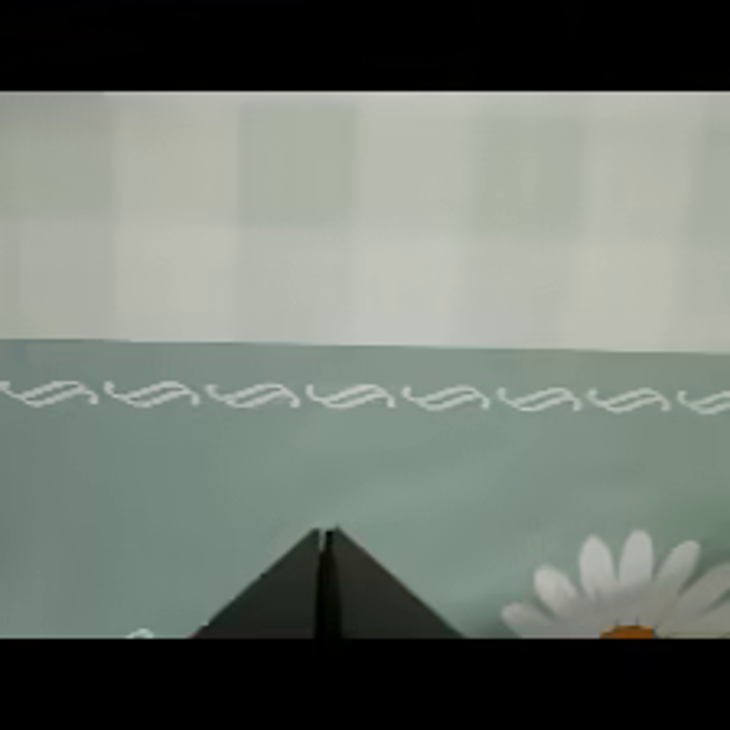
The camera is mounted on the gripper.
Question: Depth to the spot at pixel (x=268, y=219), please. Report lengths in mm.
Answer: 274 mm

Question: does the camera sit more than 400 mm from the spot at pixel (x=239, y=539)
Write 1 for yes and 0 for no.
Answer: 0

Question: how far the spot at pixel (x=268, y=219) from the spot at pixel (x=392, y=526)
Report lengths in mm.
Answer: 134 mm

Question: If I'm looking through this camera, how far away is the spot at pixel (x=392, y=526)? Report lengths in mm.
Answer: 311 mm

